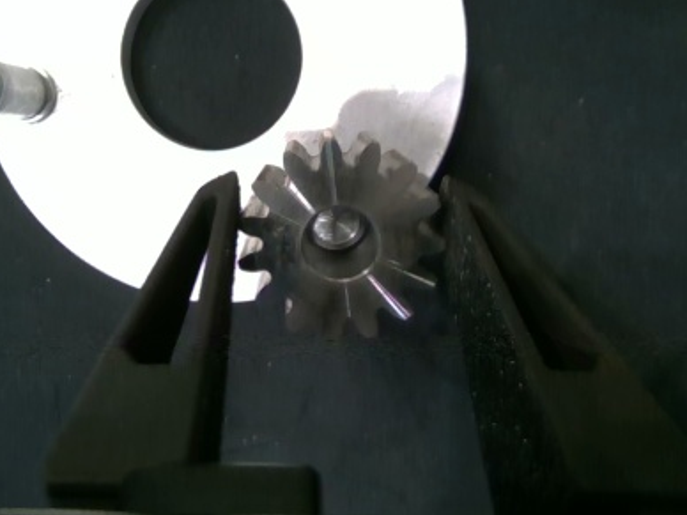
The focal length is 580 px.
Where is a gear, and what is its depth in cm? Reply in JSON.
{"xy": [335, 220], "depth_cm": 11.7}
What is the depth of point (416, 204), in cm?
11.7
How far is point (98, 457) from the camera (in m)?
0.066
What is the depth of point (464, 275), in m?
0.104
